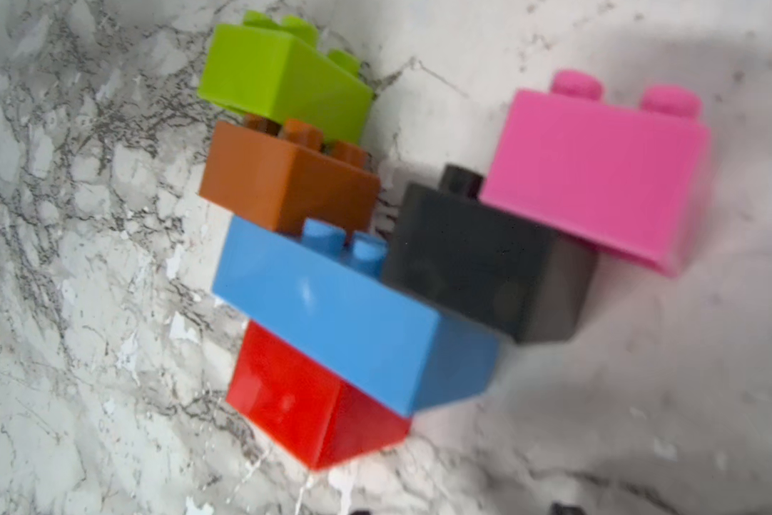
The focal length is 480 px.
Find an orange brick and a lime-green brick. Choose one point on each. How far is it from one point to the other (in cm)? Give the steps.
Orange brick: at (270, 178), depth: about 11.1 cm
Lime-green brick: at (270, 75), depth: about 11.5 cm
Difference in the image plane: about 2.4 cm
Depth difference = 11.5 - 11.1 = 0.4 cm
Distance = sqrt(difference in the image plane^2 + depth difference^2) = sqrt(2.4^2 + 0.4^2) = 2.4 cm
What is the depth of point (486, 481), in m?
0.110
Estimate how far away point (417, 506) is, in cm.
11.9
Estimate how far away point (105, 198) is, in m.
0.209
